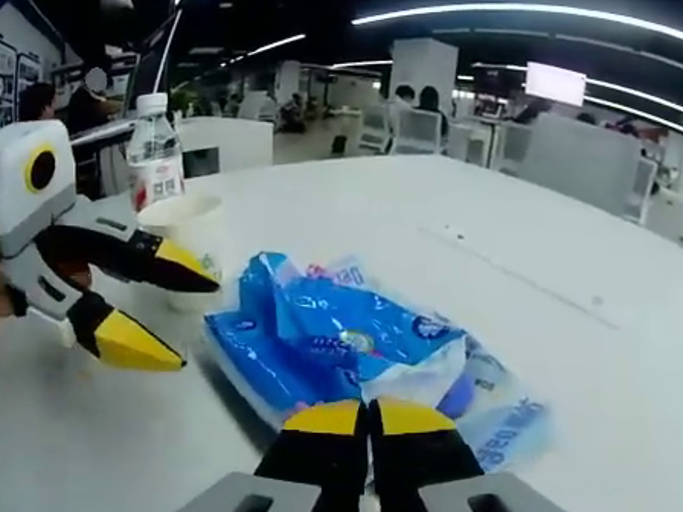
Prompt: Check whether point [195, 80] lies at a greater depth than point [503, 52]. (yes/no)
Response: yes

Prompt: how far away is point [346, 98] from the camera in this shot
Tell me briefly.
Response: Somewhere near 4.84 metres.

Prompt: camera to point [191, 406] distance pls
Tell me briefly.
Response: Roughly 0.17 metres.

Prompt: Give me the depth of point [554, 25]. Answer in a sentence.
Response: That's 2.90 metres.

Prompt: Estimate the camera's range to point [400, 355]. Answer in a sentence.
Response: It's 0.15 metres away.

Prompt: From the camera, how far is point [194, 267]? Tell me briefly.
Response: Estimated at 0.19 metres.

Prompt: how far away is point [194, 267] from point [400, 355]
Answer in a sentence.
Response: It comes to 0.14 metres.

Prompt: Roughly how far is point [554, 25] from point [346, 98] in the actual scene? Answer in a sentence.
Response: My estimate is 3.49 metres.

